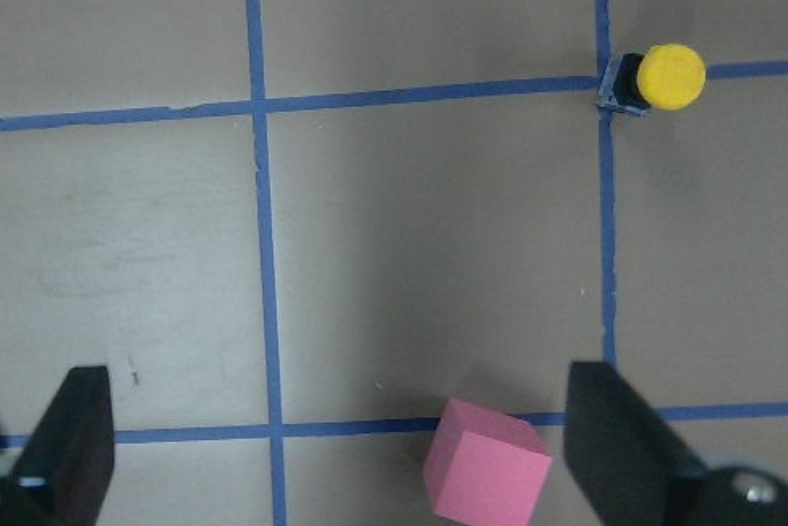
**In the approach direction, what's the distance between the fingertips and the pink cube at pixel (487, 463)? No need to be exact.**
29 cm more.

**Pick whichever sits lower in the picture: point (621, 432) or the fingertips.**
Point (621, 432) is lower in the picture.

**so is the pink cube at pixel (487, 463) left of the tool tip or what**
no

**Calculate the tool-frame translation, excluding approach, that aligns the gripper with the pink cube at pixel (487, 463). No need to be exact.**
Move 11 cm to the right and 20 cm down.

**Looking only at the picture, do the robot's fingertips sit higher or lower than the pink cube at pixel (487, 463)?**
In the picture, the robot's fingertips appear higher than the pink cube at pixel (487, 463).

